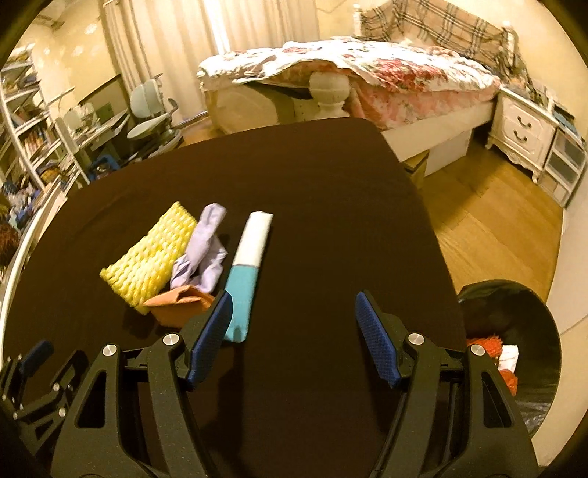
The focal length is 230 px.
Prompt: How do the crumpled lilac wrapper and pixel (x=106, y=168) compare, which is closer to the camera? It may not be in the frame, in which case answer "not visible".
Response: the crumpled lilac wrapper

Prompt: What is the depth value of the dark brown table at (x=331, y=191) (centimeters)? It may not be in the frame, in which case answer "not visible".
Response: 19.0 centimetres

